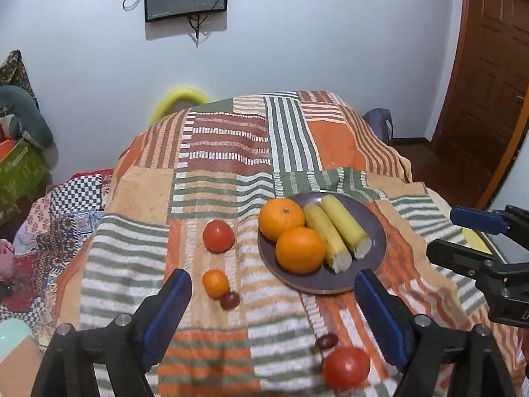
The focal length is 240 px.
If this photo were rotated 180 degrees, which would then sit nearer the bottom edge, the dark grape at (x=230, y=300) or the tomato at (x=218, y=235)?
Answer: The tomato.
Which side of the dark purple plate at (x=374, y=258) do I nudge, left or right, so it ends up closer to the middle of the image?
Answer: Right.
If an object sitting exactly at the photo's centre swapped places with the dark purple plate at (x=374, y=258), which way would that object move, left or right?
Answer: Right.
